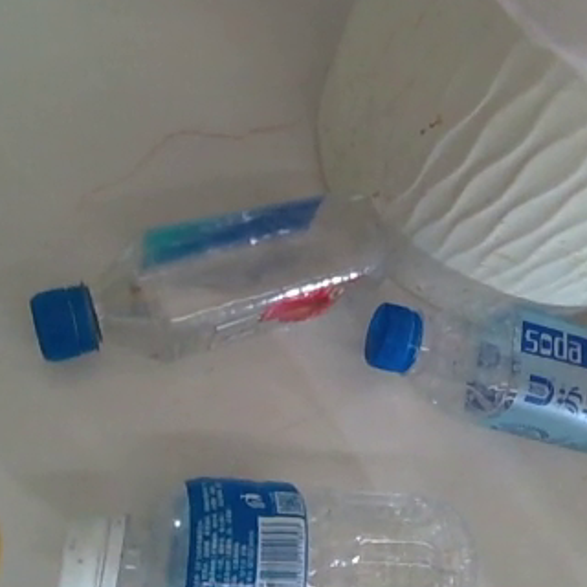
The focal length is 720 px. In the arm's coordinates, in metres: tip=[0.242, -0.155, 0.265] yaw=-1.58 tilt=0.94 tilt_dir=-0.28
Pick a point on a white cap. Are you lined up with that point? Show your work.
White cap: at (94, 560)
Where the gripper would land if it went straight down: (169, 562)
Gap right in the picture ≈ -0.027 m
Gap up in the picture ≈ 0.000 m
Picture right, in the arm's axes = (cos(yaw), sin(yaw)) = (cos(-1.58), sin(-1.58)) = (-0.009, -1.000)
Picture up, in the arm's axes = (-sin(yaw), cos(yaw)) = (1.000, -0.009)
Move = gap right * picture right + gap up * picture up = -0.027 * (-0.009, -1.000) + 0.000 * (1.000, -0.009) = (0.000, 0.027) m
Target = tip + move = (0.242, -0.155) + (0.000, 0.027) = (0.242, -0.128) m
Distance to move = sqrt(0.000^2 + 0.027^2) = 0.027 m
Lined up (within 0.02 m)? 0.027 >= 0.02, so no
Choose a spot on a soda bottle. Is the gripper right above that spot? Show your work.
Soda bottle: at (562, 386)
Where the gripper would land if it went straight down: (169, 562)
Gap right in the picture ≈ 0.172 m
Gap up in the picture ≈ 0.076 m
Picture right, in the arm's axes = (cos(yaw), sin(yaw)) = (cos(-1.58), sin(-1.58)) = (-0.009, -1.000)
Picture up, in the arm's axes = (-sin(yaw), cos(yaw)) = (1.000, -0.009)
Move = gap right * picture right + gap up * picture up = 0.172 * (-0.009, -1.000) + 0.076 * (1.000, -0.009) = (0.074, -0.173) m
Target = tip + move = (0.242, -0.155) + (0.074, -0.173) = (0.316, -0.328) m
Distance to move = sqrt(0.074^2 + (-0.173)^2) = 0.188 m
Lined up (within 0.02 m)? 0.188 >= 0.02, so no
